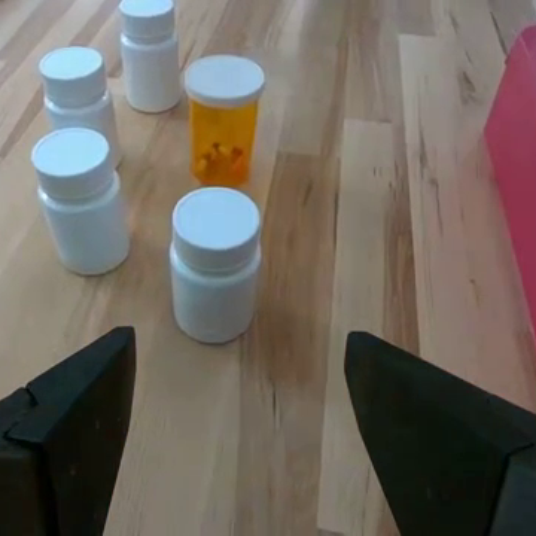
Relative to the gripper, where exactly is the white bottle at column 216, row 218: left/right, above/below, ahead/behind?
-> left by 0.6 cm; up by 1.0 cm; forward by 9.4 cm
